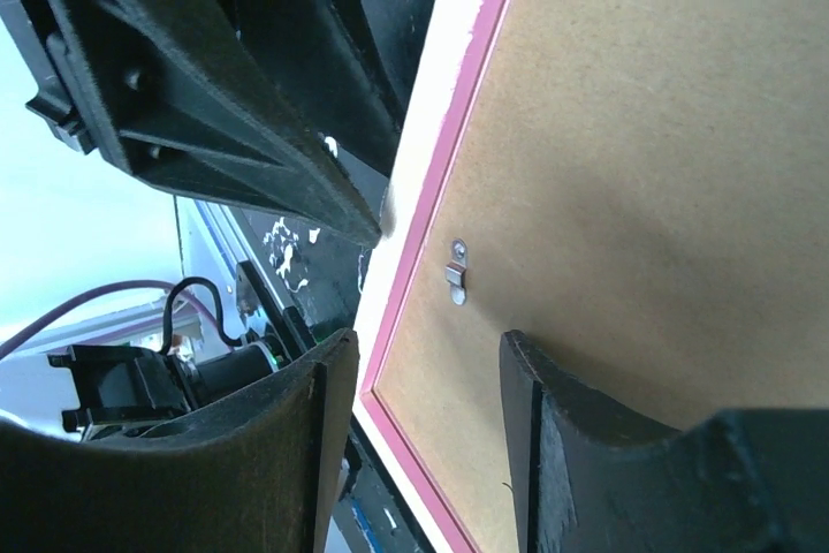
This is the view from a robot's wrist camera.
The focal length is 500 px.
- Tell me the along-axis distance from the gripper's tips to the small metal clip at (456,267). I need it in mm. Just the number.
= 29
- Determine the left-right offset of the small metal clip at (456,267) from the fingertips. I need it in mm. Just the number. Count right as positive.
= +10
